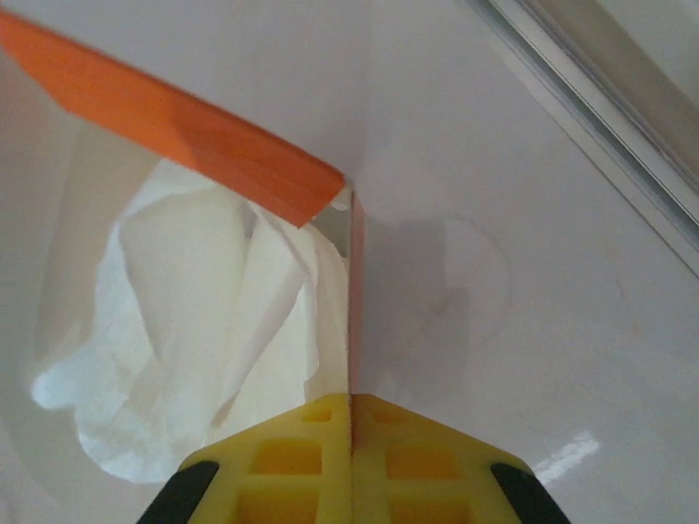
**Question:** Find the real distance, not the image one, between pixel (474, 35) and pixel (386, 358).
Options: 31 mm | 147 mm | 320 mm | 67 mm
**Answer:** 147 mm

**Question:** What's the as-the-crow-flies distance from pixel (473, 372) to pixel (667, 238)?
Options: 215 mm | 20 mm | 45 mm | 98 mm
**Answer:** 98 mm

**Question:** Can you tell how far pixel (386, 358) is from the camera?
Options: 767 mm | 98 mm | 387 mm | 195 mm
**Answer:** 195 mm

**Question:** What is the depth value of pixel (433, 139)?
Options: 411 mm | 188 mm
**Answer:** 188 mm

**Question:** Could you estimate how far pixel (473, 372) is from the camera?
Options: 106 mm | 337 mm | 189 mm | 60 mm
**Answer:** 189 mm

